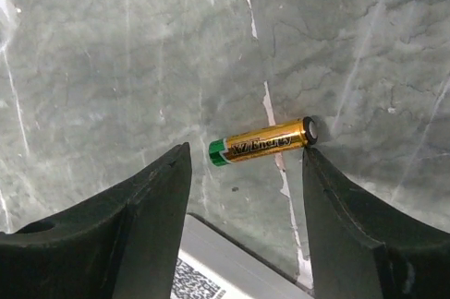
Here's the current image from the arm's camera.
**Question:** Are you pointing at the battery closely enough that the miss is under 0.04 meters? Answer in JSON.
**Answer:** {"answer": true}

**Question:** Quick one: depth of the battery (m)? Answer in JSON.
**Answer:** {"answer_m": 0.143}

